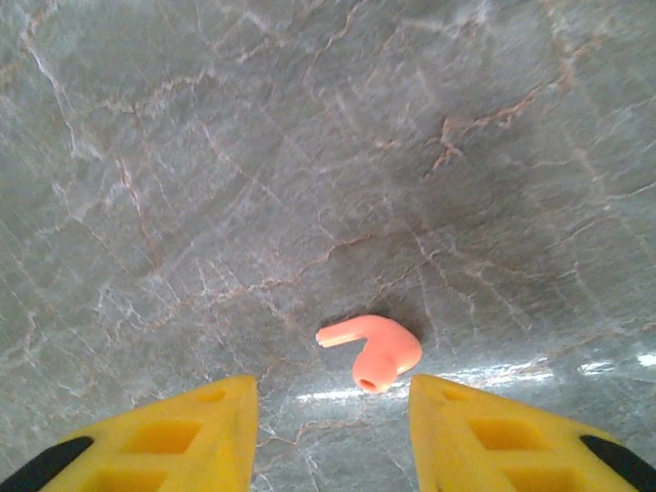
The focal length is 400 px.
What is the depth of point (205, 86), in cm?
12.4
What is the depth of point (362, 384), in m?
0.120
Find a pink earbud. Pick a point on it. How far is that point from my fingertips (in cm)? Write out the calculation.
Where the fingertips would meet: pixel (333, 393), depth ≈ 9.3 cm
Pink earbud: pixel (391, 353), depth ≈ 11.8 cm
Ahead = object depth − fingertip depth = 11.8 − 9.3 = 2.5 cm
Right of the fingertips ≈ 1.7 cm
Down from the fingertips ≈ -0.3 cm
Distance = √(ahead² + right² + down²) = √(2.5² + 1.7² + (-0.3)²) = 3.0 cm
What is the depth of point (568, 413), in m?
0.113
